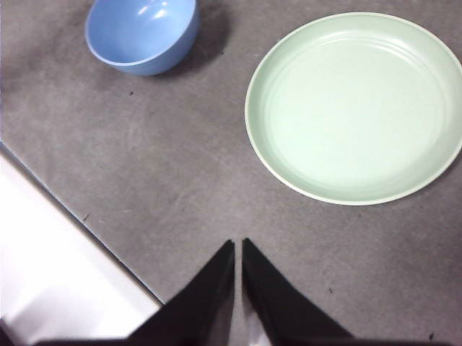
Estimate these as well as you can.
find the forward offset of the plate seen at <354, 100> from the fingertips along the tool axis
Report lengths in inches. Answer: approx. 9.1 in
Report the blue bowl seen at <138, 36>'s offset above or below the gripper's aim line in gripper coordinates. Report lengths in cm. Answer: up by 8.3 cm
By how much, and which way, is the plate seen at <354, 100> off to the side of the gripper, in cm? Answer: right by 11.9 cm
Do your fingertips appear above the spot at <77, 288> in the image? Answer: yes
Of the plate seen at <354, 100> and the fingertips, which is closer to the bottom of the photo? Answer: the fingertips
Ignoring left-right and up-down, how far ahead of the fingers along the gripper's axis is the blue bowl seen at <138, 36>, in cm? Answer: approx. 35.2 cm
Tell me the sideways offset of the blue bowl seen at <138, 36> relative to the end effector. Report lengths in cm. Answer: left by 12.6 cm
